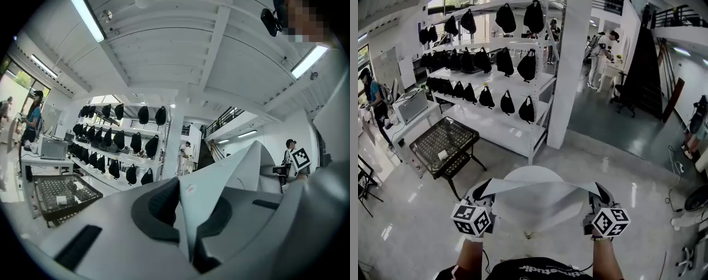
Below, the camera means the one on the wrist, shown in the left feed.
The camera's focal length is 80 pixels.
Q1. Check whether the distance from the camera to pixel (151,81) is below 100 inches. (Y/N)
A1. Y

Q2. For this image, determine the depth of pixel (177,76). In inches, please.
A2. I'd say 63.0 inches.

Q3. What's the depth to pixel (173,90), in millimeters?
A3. Estimated at 1757 millimeters.

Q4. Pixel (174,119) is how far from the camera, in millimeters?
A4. I'd estimate 1592 millimeters.

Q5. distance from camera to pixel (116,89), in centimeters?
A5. That's 186.6 centimeters.

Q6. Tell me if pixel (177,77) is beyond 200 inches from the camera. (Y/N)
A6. N

